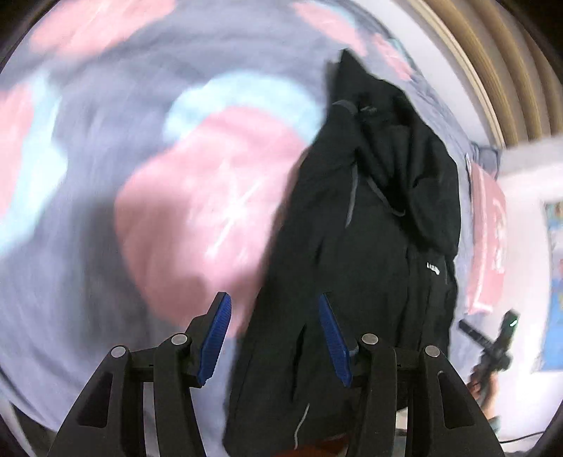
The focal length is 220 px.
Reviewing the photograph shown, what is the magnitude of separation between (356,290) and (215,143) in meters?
0.24

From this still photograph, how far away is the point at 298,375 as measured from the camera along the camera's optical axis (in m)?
0.20

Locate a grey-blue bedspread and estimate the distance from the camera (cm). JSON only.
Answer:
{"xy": [116, 225], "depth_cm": 15.4}

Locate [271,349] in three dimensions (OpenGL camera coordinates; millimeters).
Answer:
(-6, -103, -185)

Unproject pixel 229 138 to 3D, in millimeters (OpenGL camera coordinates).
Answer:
(-51, 108, -212)

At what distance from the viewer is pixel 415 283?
334 mm

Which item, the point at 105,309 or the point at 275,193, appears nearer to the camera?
the point at 105,309

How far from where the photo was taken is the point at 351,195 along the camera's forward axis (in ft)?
0.88

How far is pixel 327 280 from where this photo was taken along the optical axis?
8.92 inches

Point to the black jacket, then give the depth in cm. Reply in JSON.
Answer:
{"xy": [380, 253], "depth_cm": 28.7}

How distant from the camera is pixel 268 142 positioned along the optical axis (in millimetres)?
232

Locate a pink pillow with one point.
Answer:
[487,243]

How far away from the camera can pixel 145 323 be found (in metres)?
0.16

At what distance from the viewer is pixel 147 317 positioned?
0.519 ft

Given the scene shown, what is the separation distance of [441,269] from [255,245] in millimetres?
455

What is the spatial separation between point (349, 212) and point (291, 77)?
21.5 centimetres

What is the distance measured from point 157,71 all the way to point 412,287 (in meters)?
0.50

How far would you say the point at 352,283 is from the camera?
0.25m

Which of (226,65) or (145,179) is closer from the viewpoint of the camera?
(145,179)
